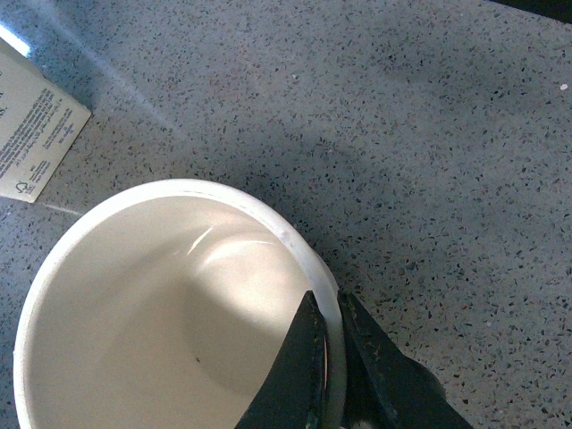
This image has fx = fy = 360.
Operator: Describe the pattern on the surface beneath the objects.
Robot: The surface is dark grey with fine dark and light speckles all over it.
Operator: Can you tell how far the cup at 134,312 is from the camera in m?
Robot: roughly 0.143 m
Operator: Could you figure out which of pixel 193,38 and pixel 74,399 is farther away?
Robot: pixel 193,38
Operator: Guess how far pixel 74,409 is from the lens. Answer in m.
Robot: roughly 0.110 m
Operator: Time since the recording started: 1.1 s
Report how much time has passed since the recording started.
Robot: 1.1 seconds have passed since the recording started.
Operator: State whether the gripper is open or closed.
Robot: Closed on the container's rim
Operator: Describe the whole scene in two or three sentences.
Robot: A cream-coloured, round, open container is seen from above on a dark grey speckled surface, with black gripper fingers at its rim. Part of a pale box-like object with small printed text is at the upper left. A black area cuts across the upper right corner.
